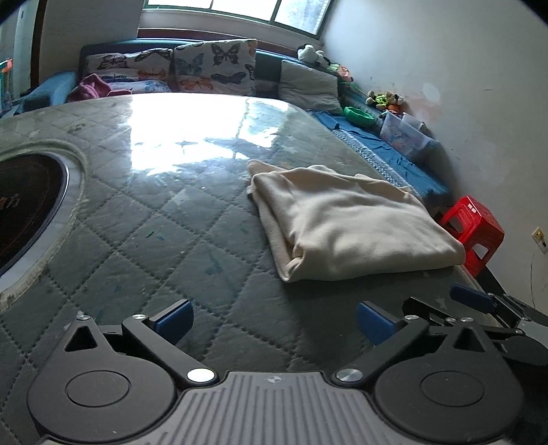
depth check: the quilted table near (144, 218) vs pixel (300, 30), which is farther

pixel (300, 30)

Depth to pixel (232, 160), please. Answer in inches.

12.7

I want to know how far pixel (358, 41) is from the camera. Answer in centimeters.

196.1

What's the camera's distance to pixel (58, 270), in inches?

5.7

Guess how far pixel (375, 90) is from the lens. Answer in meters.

2.012

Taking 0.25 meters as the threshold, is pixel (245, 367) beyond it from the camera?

No

